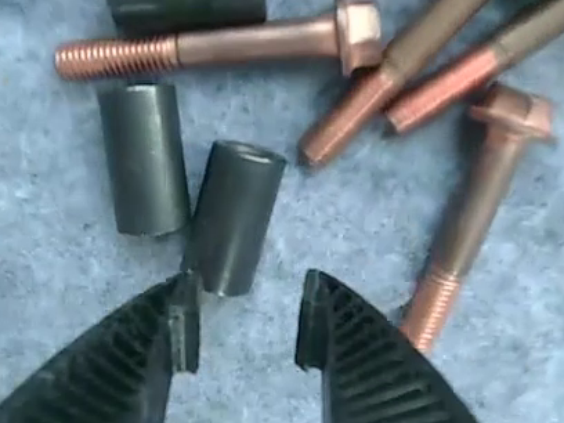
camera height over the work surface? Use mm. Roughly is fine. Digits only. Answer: 152
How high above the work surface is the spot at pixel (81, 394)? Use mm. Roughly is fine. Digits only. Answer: 68
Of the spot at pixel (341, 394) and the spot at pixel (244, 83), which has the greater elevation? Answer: spot at pixel (341, 394)
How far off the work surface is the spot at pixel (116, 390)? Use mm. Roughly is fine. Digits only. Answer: 67
